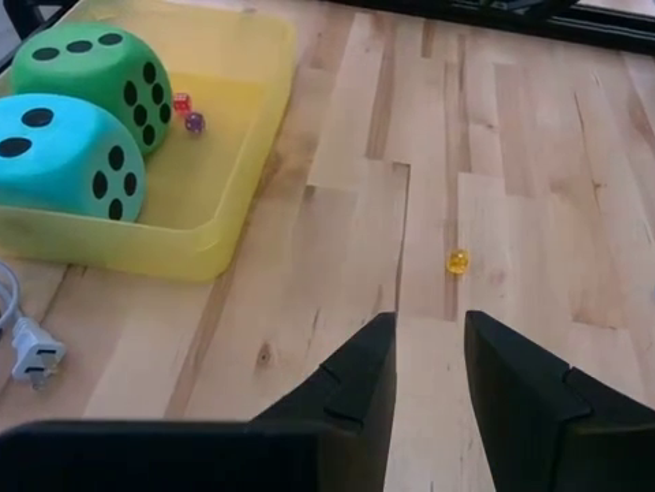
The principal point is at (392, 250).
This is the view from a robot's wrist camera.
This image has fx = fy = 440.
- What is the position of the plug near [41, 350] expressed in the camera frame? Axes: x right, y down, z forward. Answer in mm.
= [-199, 57, 247]
